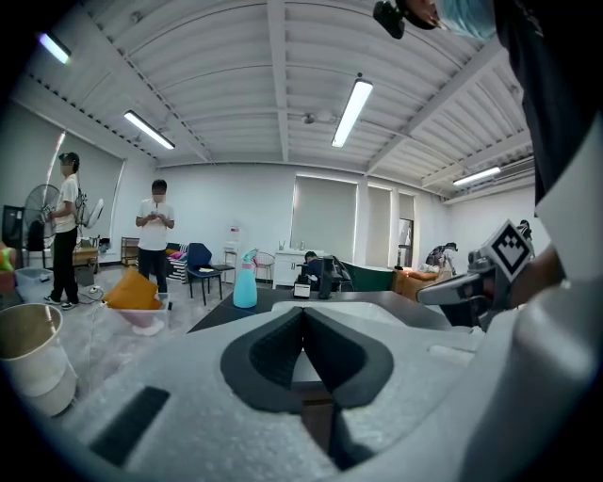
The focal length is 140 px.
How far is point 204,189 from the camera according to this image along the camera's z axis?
9.687 feet

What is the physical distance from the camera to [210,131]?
2.064 meters

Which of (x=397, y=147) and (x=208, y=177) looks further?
(x=208, y=177)

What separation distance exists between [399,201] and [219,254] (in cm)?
489.1

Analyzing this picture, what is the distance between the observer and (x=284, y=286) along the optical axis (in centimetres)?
273.6

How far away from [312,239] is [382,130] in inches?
101.58

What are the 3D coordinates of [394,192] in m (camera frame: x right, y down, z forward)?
(2.518, -1.238, 3.372)

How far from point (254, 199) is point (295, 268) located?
5.899ft

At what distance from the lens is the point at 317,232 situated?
3.266 m

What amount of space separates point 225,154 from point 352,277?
3.924 metres

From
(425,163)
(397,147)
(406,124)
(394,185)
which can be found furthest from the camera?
(394,185)

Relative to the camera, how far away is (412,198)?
3.541 meters

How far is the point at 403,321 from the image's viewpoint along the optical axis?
39.1cm

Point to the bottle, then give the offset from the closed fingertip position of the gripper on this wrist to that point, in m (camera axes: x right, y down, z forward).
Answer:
(245, 282), offset (-0.200, 0.101, 0.345)

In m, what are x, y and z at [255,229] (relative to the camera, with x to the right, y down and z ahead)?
(-1.013, -0.193, 3.057)

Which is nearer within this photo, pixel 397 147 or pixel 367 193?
pixel 397 147

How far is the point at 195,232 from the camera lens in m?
2.908

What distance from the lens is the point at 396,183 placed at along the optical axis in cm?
336.9
